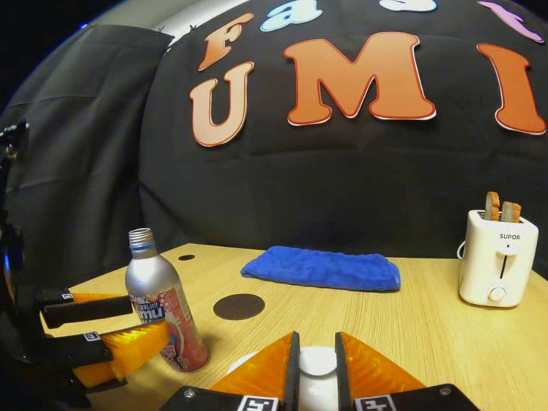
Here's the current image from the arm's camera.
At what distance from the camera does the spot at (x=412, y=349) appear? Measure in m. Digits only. 0.204
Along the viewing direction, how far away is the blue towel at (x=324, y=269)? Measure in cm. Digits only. 49.1
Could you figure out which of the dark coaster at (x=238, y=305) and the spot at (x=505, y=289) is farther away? dark coaster at (x=238, y=305)
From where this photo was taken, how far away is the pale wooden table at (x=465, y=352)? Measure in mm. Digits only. 157
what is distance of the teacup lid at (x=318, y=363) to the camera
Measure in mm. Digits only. 102
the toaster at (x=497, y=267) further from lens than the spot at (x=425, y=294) no
